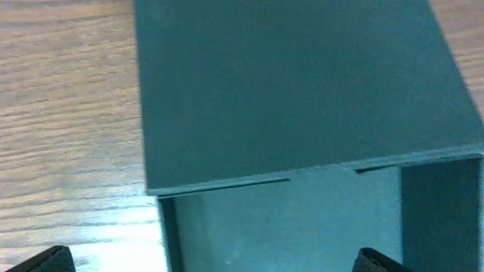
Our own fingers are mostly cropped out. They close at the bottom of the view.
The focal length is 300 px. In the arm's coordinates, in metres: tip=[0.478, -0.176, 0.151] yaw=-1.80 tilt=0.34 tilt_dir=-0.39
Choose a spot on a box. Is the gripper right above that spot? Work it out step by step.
Box: at (317, 140)
Where the gripper would land: (198, 174)
Error right in the picture ≈ 0.066 m
Error up in the picture ≈ 0.033 m
Picture right, in the arm's axes = (cos(yaw), sin(yaw)) = (cos(-1.80), sin(-1.80)) = (-0.227, -0.974)
Picture up, in the arm's axes = (-sin(yaw), cos(yaw)) = (0.974, -0.227)
Move = error right * picture right + error up * picture up = 0.066 * (-0.227, -0.974) + 0.033 * (0.974, -0.227) = (0.017, -0.072) m
Goal = tip + move = (0.478, -0.176) + (0.017, -0.072) = (0.495, -0.248) m
Length of the move = sqrt(0.017^2 + (-0.072)^2) = 0.074 m
Lined up (within 0.02 m)? 0.074 >= 0.02, so no
